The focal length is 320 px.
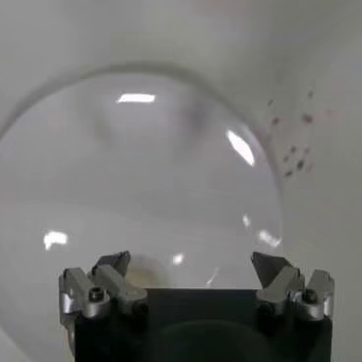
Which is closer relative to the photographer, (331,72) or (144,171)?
(144,171)

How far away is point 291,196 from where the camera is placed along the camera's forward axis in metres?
0.388

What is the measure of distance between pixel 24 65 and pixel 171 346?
1.047 feet

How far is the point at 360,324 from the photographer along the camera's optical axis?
40.8cm

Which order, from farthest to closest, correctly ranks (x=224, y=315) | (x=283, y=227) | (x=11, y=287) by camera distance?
(x=283, y=227)
(x=11, y=287)
(x=224, y=315)

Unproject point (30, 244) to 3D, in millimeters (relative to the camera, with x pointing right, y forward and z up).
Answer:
(-155, 327, -65)

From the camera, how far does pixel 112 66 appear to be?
1.137ft

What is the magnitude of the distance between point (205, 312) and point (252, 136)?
9.61 inches

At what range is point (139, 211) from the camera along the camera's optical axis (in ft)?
1.151

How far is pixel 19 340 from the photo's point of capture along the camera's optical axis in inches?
12.72

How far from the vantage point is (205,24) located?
14.32 inches

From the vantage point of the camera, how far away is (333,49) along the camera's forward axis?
39.3cm

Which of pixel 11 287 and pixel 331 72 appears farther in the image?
pixel 331 72

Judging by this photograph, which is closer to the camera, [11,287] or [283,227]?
[11,287]

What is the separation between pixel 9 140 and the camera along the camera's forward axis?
307 mm

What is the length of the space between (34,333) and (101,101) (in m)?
0.249

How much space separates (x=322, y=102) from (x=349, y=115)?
4.0cm

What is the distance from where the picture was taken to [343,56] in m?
0.396

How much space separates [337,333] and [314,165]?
0.212 metres

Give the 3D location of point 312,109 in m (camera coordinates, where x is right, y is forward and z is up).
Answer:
(0.158, 0.390, 0.086)

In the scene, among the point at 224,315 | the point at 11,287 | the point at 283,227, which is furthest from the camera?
the point at 283,227

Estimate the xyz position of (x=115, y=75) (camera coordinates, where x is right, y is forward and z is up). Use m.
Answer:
(-0.066, 0.324, 0.107)

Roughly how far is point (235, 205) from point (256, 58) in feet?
0.564
